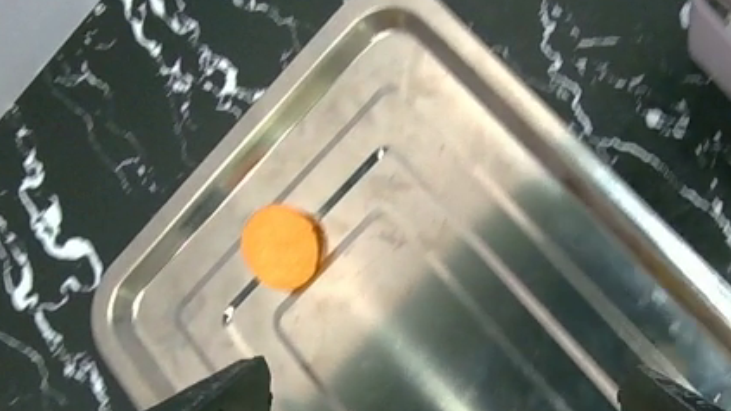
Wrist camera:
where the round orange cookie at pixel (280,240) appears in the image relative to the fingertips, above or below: above
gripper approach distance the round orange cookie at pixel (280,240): 16.0 cm
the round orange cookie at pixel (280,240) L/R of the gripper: left
